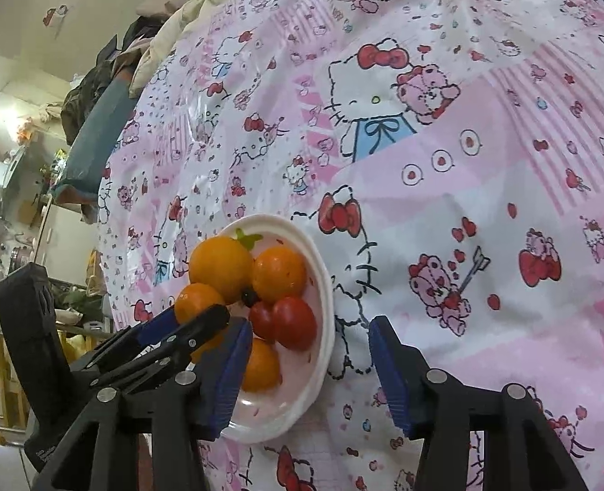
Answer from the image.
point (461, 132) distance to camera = 14.7 cm
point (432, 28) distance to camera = 17.3 cm
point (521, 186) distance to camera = 12.1 cm
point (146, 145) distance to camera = 47.9 cm
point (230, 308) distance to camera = 26.4 cm
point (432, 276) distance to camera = 15.0 cm
